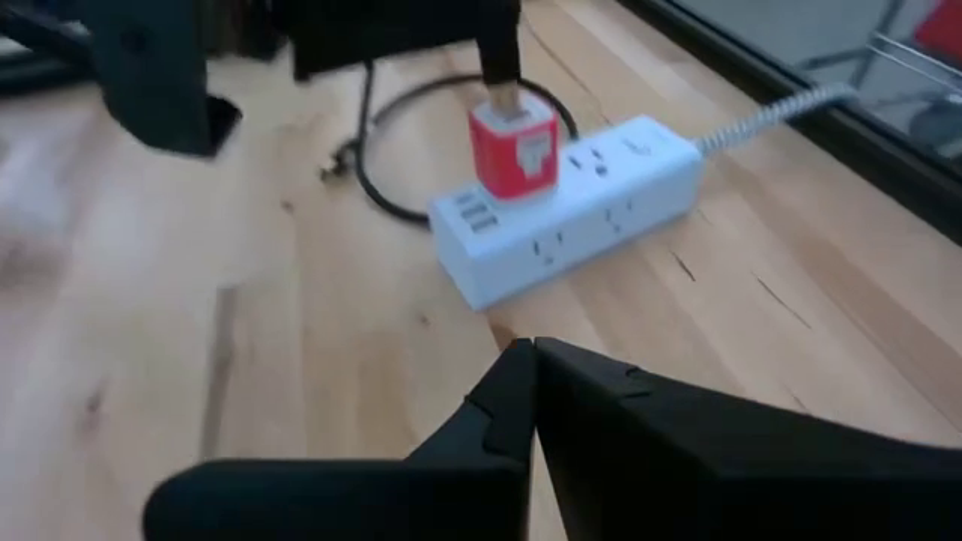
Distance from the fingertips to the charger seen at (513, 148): 12cm.
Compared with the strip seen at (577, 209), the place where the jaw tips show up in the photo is lower.
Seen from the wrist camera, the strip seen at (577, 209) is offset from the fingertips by 3cm right.
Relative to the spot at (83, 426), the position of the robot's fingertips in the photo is higher.
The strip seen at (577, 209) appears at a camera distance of 22cm.
